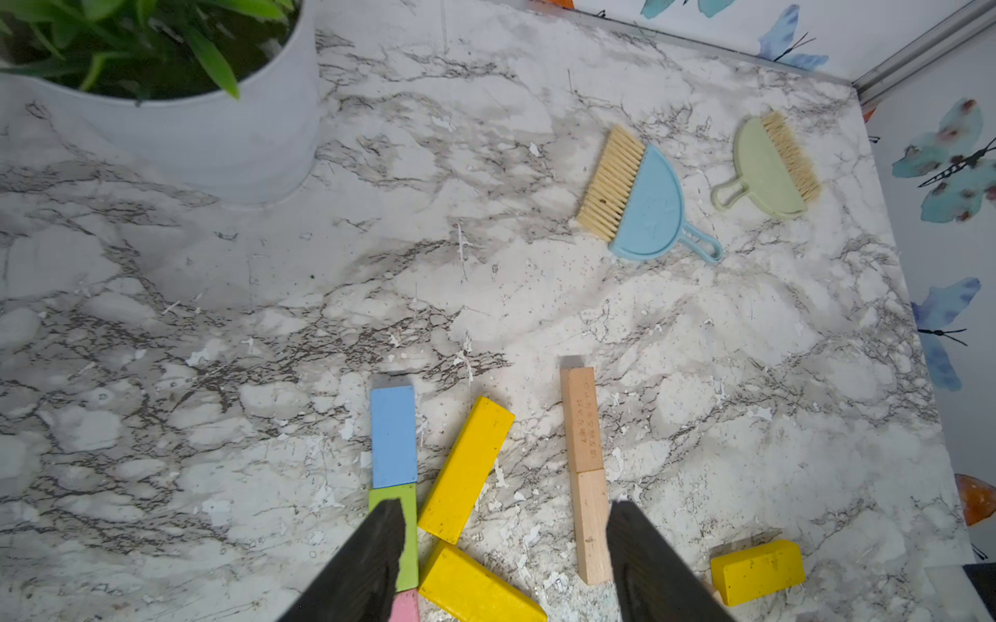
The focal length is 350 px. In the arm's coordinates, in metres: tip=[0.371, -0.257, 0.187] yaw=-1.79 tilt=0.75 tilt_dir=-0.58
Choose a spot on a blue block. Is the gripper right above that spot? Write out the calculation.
Blue block: at (393, 436)
Going straight down, the gripper lands at: (429, 444)
Offset right in the picture ≈ -0.026 m
Offset up in the picture ≈ 0.006 m
Picture right, in the arm's axes = (cos(yaw), sin(yaw)) = (cos(-1.79), sin(-1.79)) = (-0.217, -0.976)
Picture up, in the arm's axes = (-sin(yaw), cos(yaw)) = (0.976, -0.217)
Move = offset right × picture right + offset up × picture up = -0.026 × (-0.217, -0.976) + 0.006 × (0.976, -0.217) = (0.011, 0.024) m
Goal = tip + move = (0.371, -0.257) + (0.011, 0.024) = (0.382, -0.233) m
Length of the move = √(0.011² + 0.024²) = 0.026 m
Lined up (within 0.02 m)? 0.026 ≥ 0.02, so no
